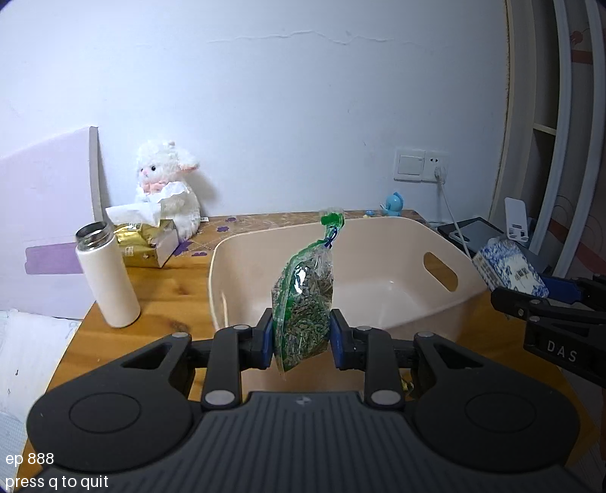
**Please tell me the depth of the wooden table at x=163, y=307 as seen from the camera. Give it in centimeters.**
40.3

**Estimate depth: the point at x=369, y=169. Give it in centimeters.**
70.1

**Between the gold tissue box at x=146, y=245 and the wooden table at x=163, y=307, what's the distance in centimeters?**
15.3

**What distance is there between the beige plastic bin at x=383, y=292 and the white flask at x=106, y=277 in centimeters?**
41.6

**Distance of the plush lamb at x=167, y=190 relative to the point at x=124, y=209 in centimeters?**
10.3

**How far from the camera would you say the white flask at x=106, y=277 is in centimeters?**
31.5

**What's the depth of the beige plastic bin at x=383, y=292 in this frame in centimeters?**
43.9

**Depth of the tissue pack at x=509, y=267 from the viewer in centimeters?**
17.9

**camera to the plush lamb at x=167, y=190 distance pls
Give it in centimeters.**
53.7

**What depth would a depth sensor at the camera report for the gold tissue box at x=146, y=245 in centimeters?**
48.6

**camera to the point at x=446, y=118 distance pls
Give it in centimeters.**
64.7

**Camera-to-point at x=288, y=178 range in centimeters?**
69.1

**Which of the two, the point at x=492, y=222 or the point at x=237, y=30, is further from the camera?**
point at x=492, y=222

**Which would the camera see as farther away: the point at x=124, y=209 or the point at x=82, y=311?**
point at x=82, y=311

